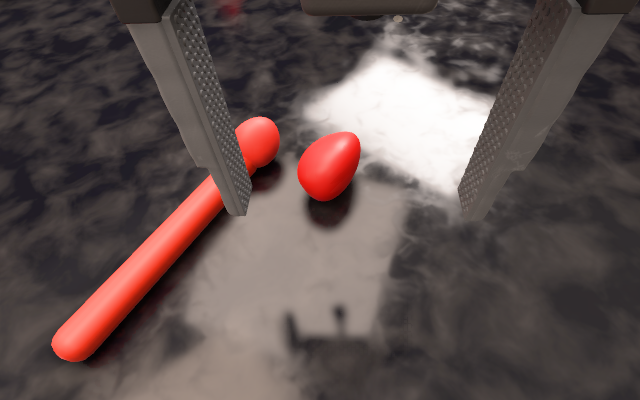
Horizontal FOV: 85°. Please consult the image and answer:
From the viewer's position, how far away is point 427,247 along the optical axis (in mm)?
324

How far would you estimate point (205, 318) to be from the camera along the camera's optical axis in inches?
11.60

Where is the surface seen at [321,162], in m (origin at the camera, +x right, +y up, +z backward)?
(0.001, 0.034, -0.321)

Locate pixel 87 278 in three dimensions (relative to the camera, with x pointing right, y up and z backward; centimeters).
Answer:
(-21.2, -7.2, -32.2)

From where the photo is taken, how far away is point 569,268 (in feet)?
1.004

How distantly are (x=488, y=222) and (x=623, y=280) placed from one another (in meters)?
0.113

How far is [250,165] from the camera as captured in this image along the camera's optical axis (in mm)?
367

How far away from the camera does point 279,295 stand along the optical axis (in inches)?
11.95

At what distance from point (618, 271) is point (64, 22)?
858 mm

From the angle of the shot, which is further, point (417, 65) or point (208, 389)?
point (417, 65)

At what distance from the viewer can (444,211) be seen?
0.347 meters

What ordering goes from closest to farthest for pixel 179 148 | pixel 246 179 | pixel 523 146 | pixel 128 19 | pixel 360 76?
pixel 128 19 → pixel 523 146 → pixel 246 179 → pixel 179 148 → pixel 360 76

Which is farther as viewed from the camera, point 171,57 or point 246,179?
point 246,179

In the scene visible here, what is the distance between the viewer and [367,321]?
11.30 inches

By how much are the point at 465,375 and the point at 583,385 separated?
82 mm

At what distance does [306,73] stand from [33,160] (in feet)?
1.162

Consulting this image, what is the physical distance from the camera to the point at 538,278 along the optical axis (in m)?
0.302

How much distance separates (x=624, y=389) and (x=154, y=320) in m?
0.359

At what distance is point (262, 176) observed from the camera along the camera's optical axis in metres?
0.385

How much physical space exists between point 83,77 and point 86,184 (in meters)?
0.222

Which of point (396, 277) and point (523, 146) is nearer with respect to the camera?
point (523, 146)

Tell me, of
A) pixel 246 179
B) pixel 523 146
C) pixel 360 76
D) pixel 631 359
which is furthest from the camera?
pixel 360 76

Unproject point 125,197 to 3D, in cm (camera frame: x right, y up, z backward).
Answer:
(-20.8, 0.3, -37.6)
